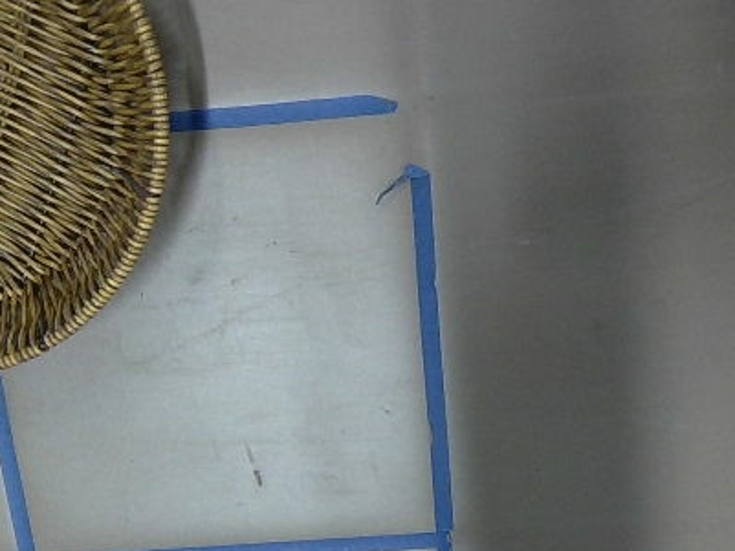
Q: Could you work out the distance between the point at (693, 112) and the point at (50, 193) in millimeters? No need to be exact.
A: 324 mm
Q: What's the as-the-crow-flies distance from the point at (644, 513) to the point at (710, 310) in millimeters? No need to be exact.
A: 122 mm
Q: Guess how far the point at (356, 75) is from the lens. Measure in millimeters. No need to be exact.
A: 427 mm
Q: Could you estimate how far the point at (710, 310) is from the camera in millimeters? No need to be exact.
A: 440 mm
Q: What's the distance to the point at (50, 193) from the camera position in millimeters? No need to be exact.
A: 446 mm
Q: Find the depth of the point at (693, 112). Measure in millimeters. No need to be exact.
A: 419 mm
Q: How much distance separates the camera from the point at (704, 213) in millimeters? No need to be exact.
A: 429 mm
